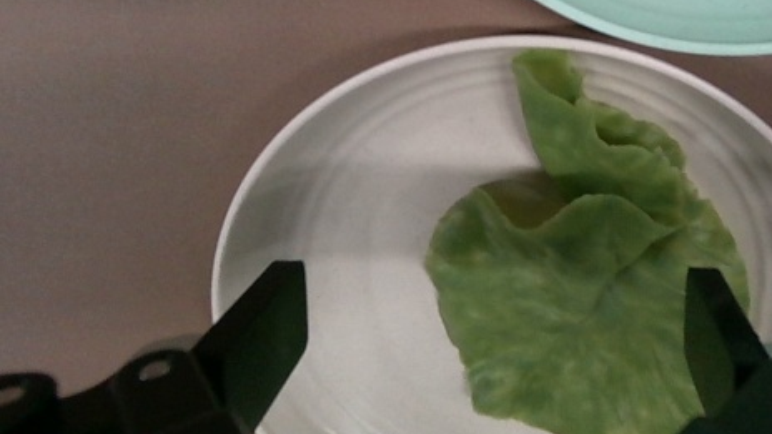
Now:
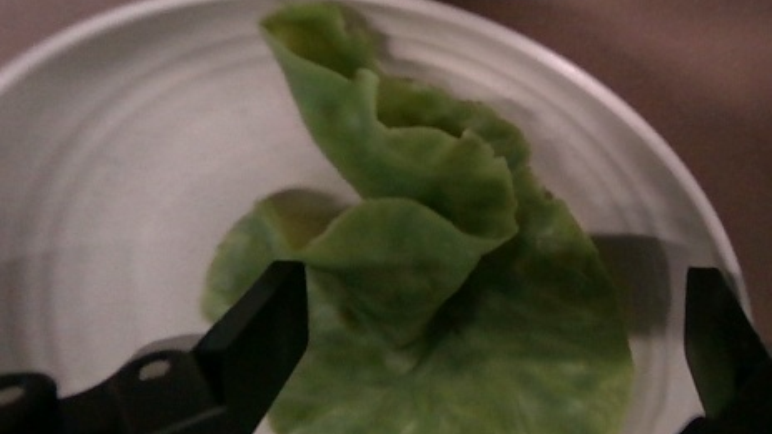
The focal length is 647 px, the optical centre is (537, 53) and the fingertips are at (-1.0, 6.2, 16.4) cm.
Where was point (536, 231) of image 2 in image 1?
[688, 222]
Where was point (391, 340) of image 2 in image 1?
[574, 297]
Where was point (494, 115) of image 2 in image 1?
[664, 133]
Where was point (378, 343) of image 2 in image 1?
[563, 299]
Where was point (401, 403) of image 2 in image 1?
[566, 346]
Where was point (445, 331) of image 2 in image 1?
[607, 292]
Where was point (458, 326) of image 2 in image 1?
[616, 289]
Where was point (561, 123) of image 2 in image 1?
[714, 142]
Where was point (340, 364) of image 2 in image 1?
[528, 313]
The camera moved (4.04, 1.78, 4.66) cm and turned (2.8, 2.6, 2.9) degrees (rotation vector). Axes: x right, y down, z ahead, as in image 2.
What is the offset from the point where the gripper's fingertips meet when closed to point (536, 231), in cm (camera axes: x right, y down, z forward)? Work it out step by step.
Match in image 1: (688, 222)
Lens distortion: small
With the camera's turn undone = (688, 222) rotated by (-2.8, -2.6, -2.9) degrees = (668, 247)
Shift in x = 668 - 536 = 132 px
Pixels from centre = 668 - 537 = 131 px
Depth = (focal length * move right - pixels from centre * move ahead) / shift = (647 * 4.04 - 131 * 4.66) / 132 = (2613.88 - 610.46) / 132 = 2003.42 / 132 = 15.2 cm
Right of the camera = (x - centre x) * depth / focal length = (536 - 537) * 15.2 / 647 = 0.0 cm
Down from the camera = (y - centre y) * depth / focal length = (231 - 53) * 15.2 / 647 = 4.2 cm
From the fingertips = (right, down, depth) - fingertips = (0.0, 4.2, 15.2) - (-1.0, 6.2, 16.4) = (1.0, -2.0, -1.2) cm
Is that point where the fingertips would close? no
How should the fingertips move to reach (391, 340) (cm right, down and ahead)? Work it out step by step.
Match in image 1: (574, 297)
Lens distortion: small
With the camera's turn undone = (574, 297) rotated by (-2.8, -2.6, -2.9) degrees = (558, 332)
Shift in x = 558 - 391 = 167 px
Pixels from centre = 558 - 537 = 21 px
Depth = (focal length * move right - pixels from centre * move ahead) / shift = (647 * 4.04 - 21 * 4.66) / 167 = (2613.88 - 97.86) / 167 = 2516.02 / 167 = 15.1 cm
Right of the camera = (x - centre x) * depth / focal length = (391 - 537) * 15.1 / 647 = -3.4 cm
Down from the camera = (y - centre y) * depth / focal length = (340 - 53) * 15.1 / 647 = 6.7 cm
From the fingertips = (right, down, depth) - fingertips = (-3.4, 6.7, 15.1) - (-1.0, 6.2, 16.4) = (-2.4, 0.5, -1.3) cm
Is that point where the fingertips would close? maybe
